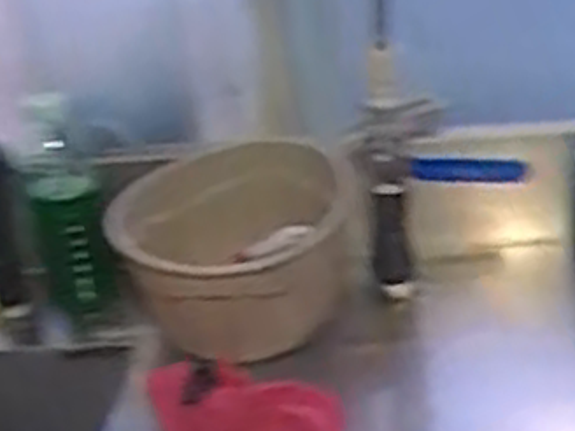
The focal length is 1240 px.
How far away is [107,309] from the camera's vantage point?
103.6 cm

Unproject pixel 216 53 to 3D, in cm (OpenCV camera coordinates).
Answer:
(-6.8, -15.5, 119.1)

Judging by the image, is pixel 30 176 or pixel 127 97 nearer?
pixel 30 176

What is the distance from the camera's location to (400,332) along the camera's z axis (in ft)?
3.322

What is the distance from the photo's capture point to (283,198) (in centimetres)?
99.3

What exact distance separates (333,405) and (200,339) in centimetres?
16.9

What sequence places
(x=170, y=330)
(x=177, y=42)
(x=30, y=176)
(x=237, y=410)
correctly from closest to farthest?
(x=237, y=410) → (x=170, y=330) → (x=30, y=176) → (x=177, y=42)

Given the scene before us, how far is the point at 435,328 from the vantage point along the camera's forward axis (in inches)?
40.74

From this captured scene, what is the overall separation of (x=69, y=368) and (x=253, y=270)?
8.22 inches

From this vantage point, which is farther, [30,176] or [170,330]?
[30,176]

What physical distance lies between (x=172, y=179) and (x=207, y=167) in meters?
0.032

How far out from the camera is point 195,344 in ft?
3.219

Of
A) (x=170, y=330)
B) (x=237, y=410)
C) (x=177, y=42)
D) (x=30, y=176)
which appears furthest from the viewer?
(x=177, y=42)

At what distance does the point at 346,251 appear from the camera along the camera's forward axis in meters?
0.927

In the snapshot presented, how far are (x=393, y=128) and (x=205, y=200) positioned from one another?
0.543 ft

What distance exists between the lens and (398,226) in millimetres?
1024

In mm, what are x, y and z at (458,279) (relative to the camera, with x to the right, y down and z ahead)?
(145, 54, 1051)

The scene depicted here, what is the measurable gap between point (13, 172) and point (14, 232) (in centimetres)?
5.1

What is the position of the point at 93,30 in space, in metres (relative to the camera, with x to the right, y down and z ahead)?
(-0.178, -0.170, 1.152)

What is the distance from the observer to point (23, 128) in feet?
3.393

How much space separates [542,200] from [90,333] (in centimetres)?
39.3

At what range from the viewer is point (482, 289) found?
1.056 meters

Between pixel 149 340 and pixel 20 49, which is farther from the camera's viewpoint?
pixel 20 49
